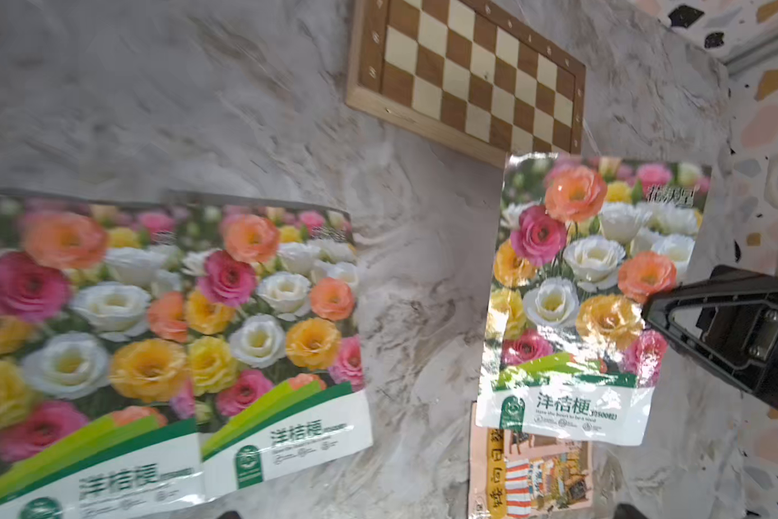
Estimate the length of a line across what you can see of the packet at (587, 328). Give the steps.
Physical span ≈ 16.5 cm
Edges: (574, 439), (609, 157)
Apparent span = √((609 - 574)² + (439 - 157)²) = 284 px
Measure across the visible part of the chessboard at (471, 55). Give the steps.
Physical span ≈ 12.5 cm
Edges: (436, 141), (493, 3)
Apparent span = √((493 - 436)² + (141 - 3)²) = 149 px
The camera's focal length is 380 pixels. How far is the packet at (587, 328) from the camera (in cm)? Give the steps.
Distance = focal length × physical span / apparent span = 380 × 16.5 / 284 = 22.1 cm
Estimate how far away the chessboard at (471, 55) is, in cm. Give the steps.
Distance = focal length × physical span / apparent span = 380 × 12.5 / 149 = 31.9 cm
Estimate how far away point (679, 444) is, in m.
0.55
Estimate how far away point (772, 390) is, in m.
0.21
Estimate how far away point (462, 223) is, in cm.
34.7
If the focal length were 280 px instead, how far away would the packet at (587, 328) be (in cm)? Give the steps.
Distance = focal length × physical span / apparent span = 280 × 16.5 / 284 = 16.3 cm
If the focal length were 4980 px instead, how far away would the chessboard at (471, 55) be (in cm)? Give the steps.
Distance = focal length × physical span / apparent span = 4980 × 12.5 / 149 = 417.8 cm
